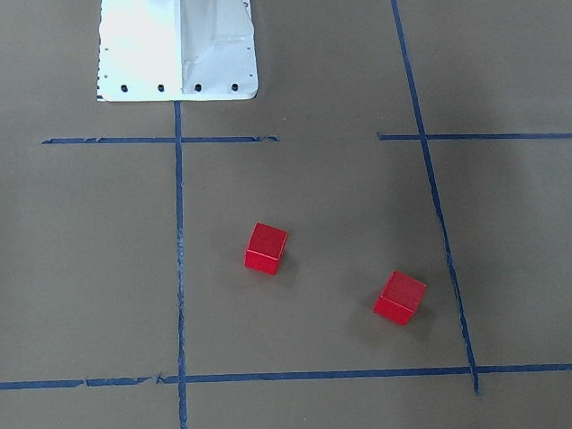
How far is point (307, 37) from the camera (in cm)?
110.5
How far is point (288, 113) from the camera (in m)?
1.024
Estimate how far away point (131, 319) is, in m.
0.869
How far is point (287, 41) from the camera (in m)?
1.092
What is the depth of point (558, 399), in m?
0.848
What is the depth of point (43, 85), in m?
1.029
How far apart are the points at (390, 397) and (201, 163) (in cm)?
45.7
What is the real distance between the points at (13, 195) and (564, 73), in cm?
95.7
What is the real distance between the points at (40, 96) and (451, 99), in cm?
69.0
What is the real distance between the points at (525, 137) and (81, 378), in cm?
81.2
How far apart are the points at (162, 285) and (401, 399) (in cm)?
36.5
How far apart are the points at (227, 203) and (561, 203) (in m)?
0.526
